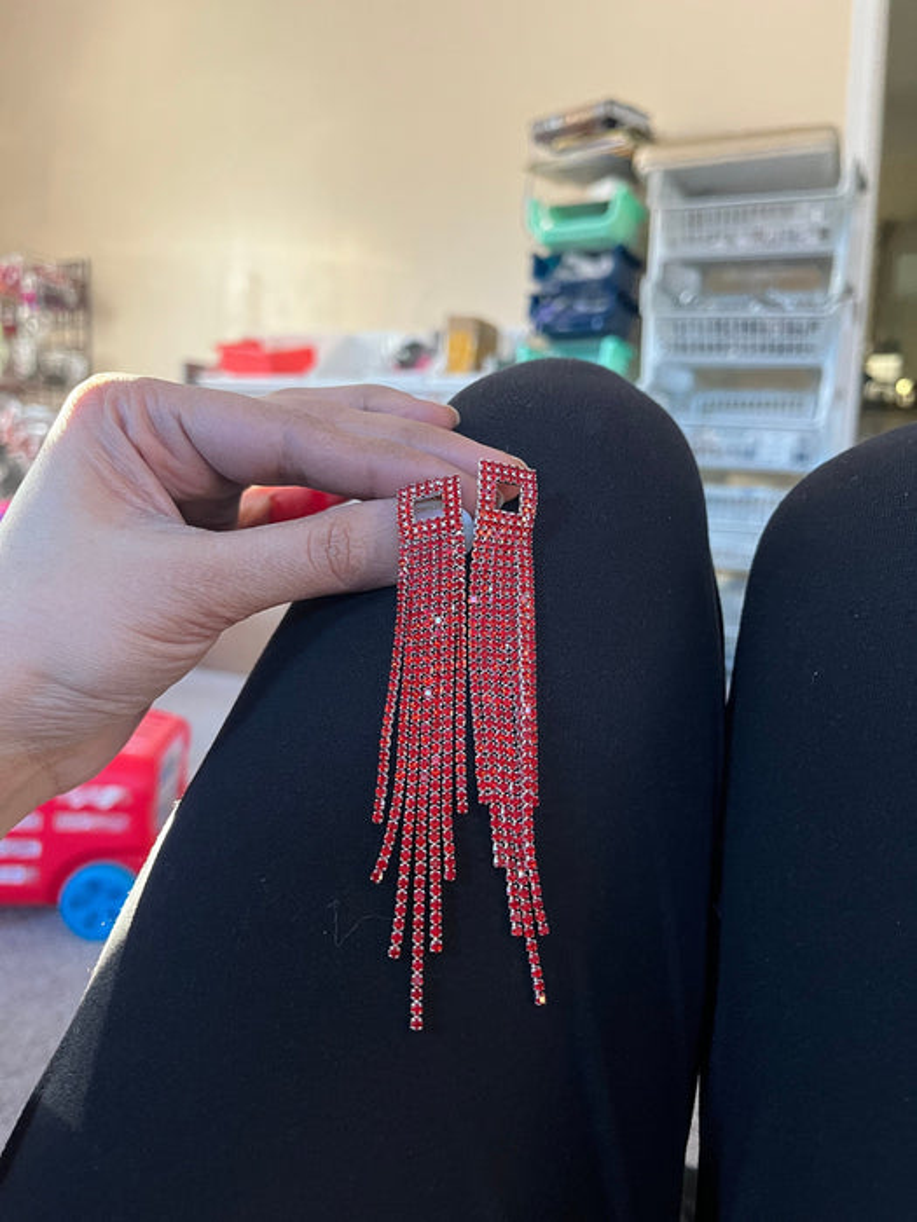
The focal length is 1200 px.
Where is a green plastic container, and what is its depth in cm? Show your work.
Location: (587, 222)
Edges: (528, 227), (645, 219)
Apparent size = √((645 - 528)² + (227 - 219)²) = 117 px
Actual size ≈ 20.8 cm
Distance = focal length × actual size / apparent size = 1200 × 20.8 / 117 = 213.3 cm
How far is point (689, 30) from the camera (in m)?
2.218
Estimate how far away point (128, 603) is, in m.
0.889
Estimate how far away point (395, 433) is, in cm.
90.0
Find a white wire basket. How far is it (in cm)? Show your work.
Location: (751, 222)
Edges: (654, 224), (849, 220)
Apparent size = √((849 - 654)² + (224 - 220)²) = 195 px
Actual size ≈ 32.4 cm
Distance = focal length × actual size / apparent size = 1200 × 32.4 / 195 = 199.4 cm
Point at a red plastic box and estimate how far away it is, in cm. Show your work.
Location: (266, 356)
Edges: (219, 356), (317, 358)
Apparent size = √((317 - 219)² + (358 - 356)²) = 98 px
Actual size ≈ 20.7 cm
Distance = focal length × actual size / apparent size = 1200 × 20.7 / 98 = 253.5 cm
